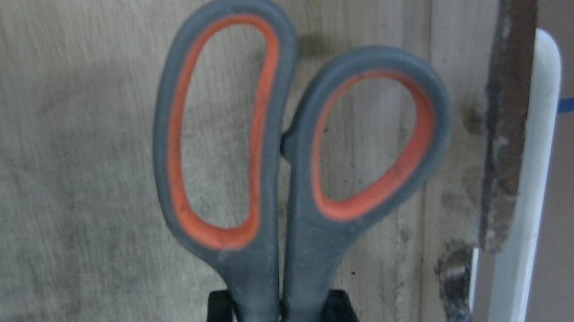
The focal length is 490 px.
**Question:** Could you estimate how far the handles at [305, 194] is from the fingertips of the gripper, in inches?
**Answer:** approximately 2.0 inches

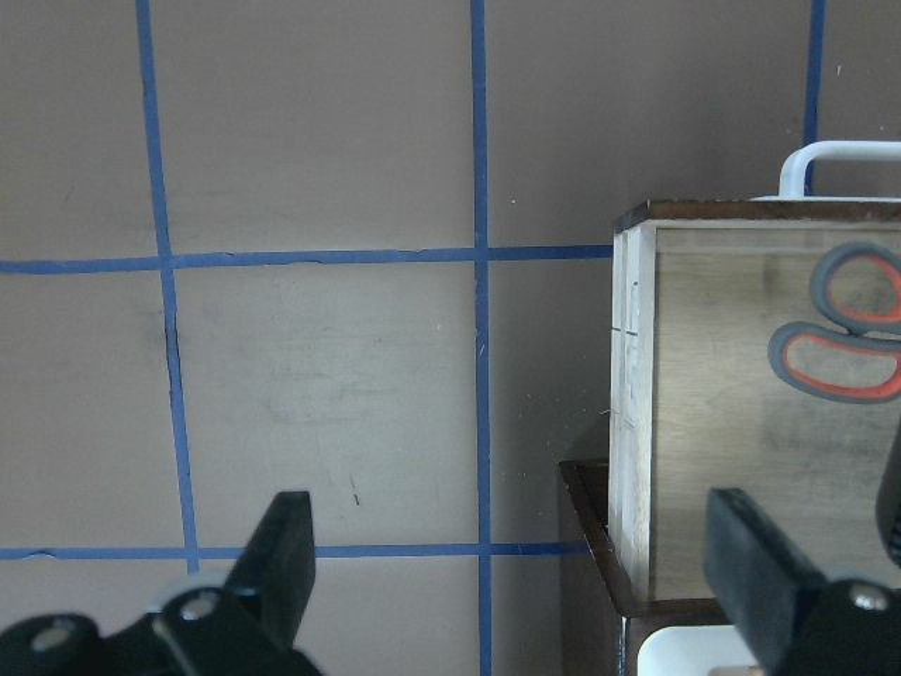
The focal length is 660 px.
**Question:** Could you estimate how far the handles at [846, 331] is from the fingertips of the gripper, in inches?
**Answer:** approximately 11.8 inches

